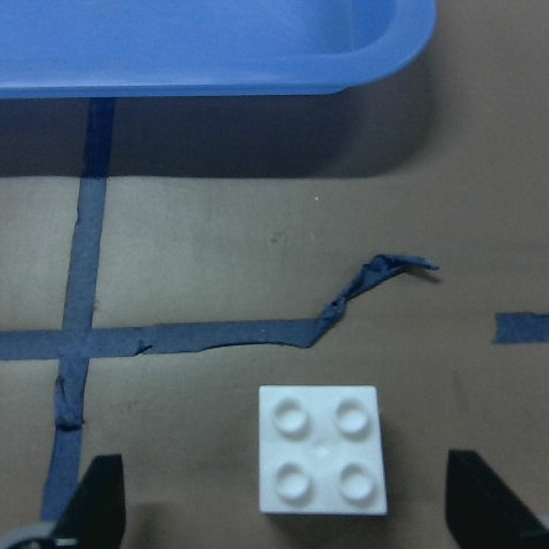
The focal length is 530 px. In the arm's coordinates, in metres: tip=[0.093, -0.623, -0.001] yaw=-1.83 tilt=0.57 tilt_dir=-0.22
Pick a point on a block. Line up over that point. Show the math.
Block: pixel (320, 460)
Going straight down, the gripper lands at: (281, 466)
Gap right in the image ≈ 0.010 m
Gap up in the image ≈ -0.002 m
Image right, in the arm's axes = (cos(yaw), sin(yaw)) = (cos(-1.83), sin(-1.83)) = (-0.256, -0.967)
Image up, in the arm's axes = (-sin(yaw), cos(yaw)) = (0.967, -0.256)
Move = gap right * image right + gap up * image up = 0.010 * (-0.256, -0.967) + (-0.002) * (0.967, -0.256) = (-0.004, -0.009) m
New position = tip + move = (0.093, -0.623) + (-0.004, -0.009) = (0.089, -0.632) m
Distance to move = sqrt((-0.004)^2 + (-0.009)^2) = 0.010 m
Lined up before the move (within 0.02 m)? 0.010 < 0.02, so yes
